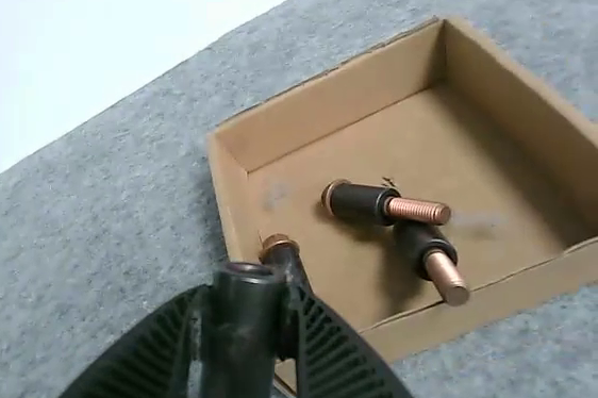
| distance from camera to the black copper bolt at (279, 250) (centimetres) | 23.0 |
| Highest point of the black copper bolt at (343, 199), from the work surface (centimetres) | 3.0 |
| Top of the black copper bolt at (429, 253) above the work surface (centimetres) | 3.7 |
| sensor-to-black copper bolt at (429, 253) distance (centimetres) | 18.3 |
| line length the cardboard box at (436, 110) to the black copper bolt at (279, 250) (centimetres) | 12.7 |
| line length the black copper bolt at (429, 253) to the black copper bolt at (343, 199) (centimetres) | 6.3 |
